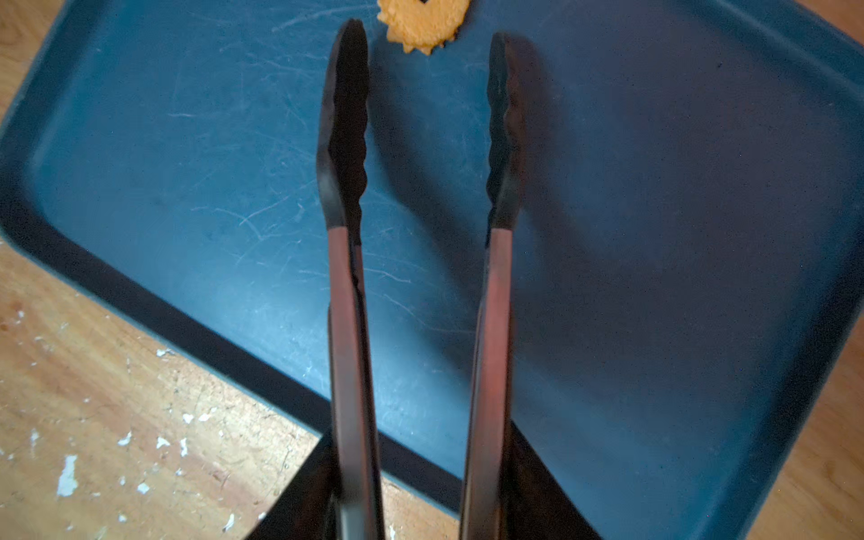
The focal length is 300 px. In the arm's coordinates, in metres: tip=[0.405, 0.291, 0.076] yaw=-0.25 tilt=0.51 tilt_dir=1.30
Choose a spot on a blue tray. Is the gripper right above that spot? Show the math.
Blue tray: at (691, 231)
Going straight down, the gripper lands at: (423, 379)
Offset right in the picture ≈ 0.134 m
Offset up in the picture ≈ 0.069 m
Picture right, in the arm's axes = (cos(yaw), sin(yaw)) = (cos(-0.25), sin(-0.25)) = (0.969, -0.247)
Picture up, in the arm's axes = (-sin(yaw), cos(yaw)) = (0.247, 0.969)
Move = offset right * picture right + offset up * picture up = 0.134 * (0.969, -0.247) + 0.069 * (0.247, 0.969) = (0.147, 0.034) m
Target = tip + move = (0.405, 0.291) + (0.147, 0.034) = (0.552, 0.325) m
Length of the move = sqrt(0.147^2 + 0.034^2) = 0.151 m
Lined up (within 0.02 m)? 0.151 >= 0.02, so no
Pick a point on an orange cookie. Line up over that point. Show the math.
Orange cookie: at (424, 25)
Going straight down, the gripper lands at: (423, 379)
Offset right in the picture ≈ -0.001 m
Offset up in the picture ≈ 0.158 m
Picture right, in the arm's axes = (cos(yaw), sin(yaw)) = (cos(-0.25), sin(-0.25)) = (0.969, -0.247)
Picture up, in the arm's axes = (-sin(yaw), cos(yaw)) = (0.247, 0.969)
Move = offset right * picture right + offset up * picture up = -0.001 * (0.969, -0.247) + 0.158 * (0.247, 0.969) = (0.038, 0.153) m
Target = tip + move = (0.405, 0.291) + (0.038, 0.153) = (0.443, 0.444) m
Length of the move = sqrt(0.038^2 + 0.153^2) = 0.158 m
Lined up to begin with (within 0.02 m)? 0.158 >= 0.02, so no
